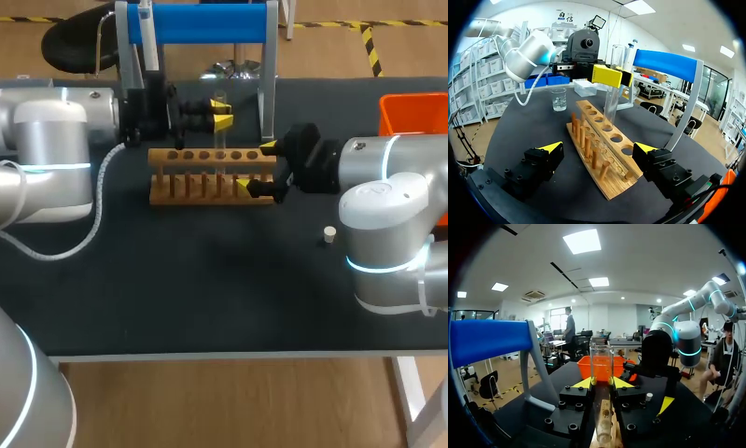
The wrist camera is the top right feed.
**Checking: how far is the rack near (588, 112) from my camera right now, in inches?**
8.9 inches, roughly.

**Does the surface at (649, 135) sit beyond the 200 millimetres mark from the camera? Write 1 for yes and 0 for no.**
1

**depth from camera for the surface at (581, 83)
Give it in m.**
Around 0.553 metres.

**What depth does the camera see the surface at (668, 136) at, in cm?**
I'd say 28.3 centimetres.

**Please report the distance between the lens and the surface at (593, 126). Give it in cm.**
It's 18.8 centimetres away.

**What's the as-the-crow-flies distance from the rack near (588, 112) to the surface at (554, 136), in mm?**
approx 129 millimetres

